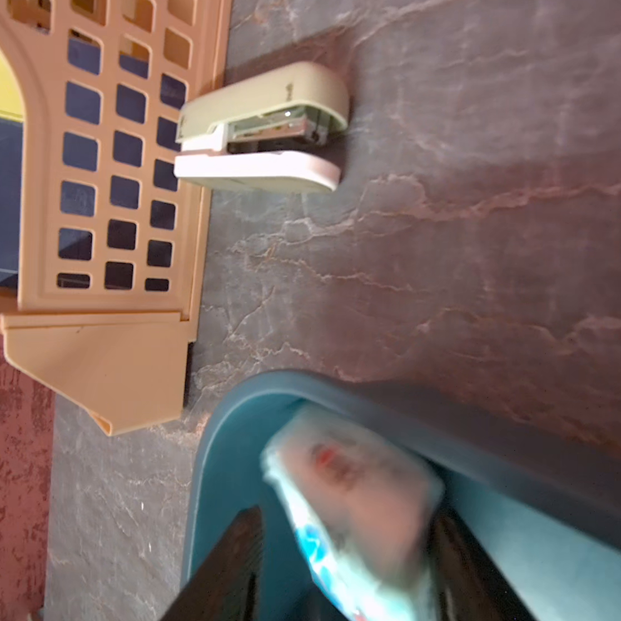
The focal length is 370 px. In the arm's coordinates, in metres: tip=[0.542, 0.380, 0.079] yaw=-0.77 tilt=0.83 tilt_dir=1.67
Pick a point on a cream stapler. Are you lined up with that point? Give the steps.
Cream stapler: at (244, 129)
Spot straight below the gripper: (440, 470)
Offset right in the image: about -0.079 m
Offset up in the image: about 0.133 m
Image right, in the arm's axes = (cos(yaw), sin(yaw)) = (cos(-0.77), sin(-0.77)) = (0.718, -0.696)
Image up, in the arm's axes = (-sin(yaw), cos(yaw)) = (0.696, 0.718)
Move = offset right * image right + offset up * image up = -0.079 * (0.718, -0.696) + 0.133 * (0.696, 0.718) = (0.036, 0.150) m
Target = tip + move = (0.542, 0.380) + (0.036, 0.150) = (0.578, 0.530) m
Length of the move = sqrt(0.036^2 + 0.150^2) = 0.154 m
Lined up (within 0.02 m)? 0.154 >= 0.02, so no
